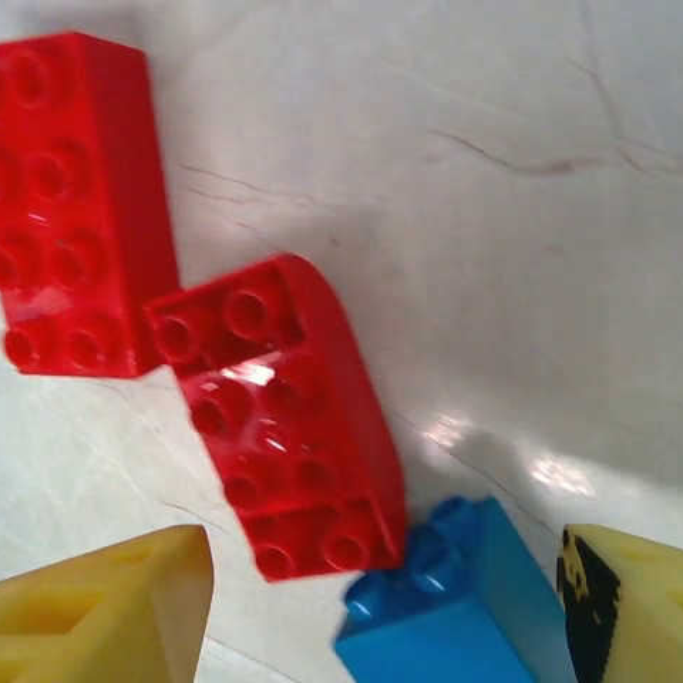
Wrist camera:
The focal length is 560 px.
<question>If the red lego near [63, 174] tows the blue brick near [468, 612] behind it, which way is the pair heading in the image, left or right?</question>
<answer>left</answer>
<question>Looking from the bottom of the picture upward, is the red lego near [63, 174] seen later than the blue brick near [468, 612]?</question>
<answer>yes</answer>
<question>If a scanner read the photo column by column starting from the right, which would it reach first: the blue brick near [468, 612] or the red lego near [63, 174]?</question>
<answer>the blue brick</answer>
